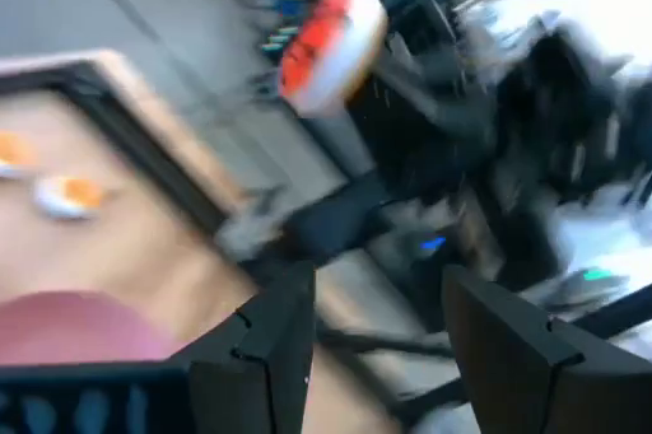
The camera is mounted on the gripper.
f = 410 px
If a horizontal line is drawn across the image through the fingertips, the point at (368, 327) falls below it.
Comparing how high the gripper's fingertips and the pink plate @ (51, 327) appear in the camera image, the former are higher.
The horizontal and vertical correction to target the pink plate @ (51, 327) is 25.8 cm to the left and 15.5 cm down.
